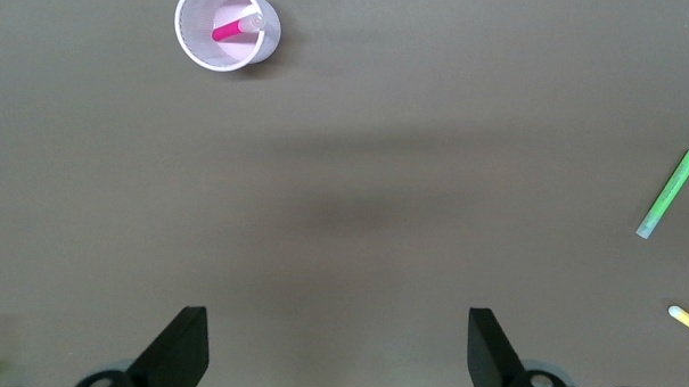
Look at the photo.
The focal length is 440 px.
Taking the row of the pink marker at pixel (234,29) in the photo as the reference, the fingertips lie below it.
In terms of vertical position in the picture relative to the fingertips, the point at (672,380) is further down.
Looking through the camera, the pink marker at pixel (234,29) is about 0.489 m away.
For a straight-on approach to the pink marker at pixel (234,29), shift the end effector 0.139 m to the left and 0.167 m up.
